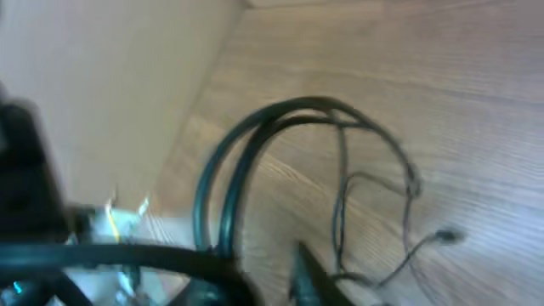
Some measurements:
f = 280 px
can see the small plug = Yes.
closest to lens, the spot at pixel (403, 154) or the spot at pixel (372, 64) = spot at pixel (403, 154)
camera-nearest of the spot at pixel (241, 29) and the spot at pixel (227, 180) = spot at pixel (227, 180)
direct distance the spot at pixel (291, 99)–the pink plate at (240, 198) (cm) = No pink plate in this image.
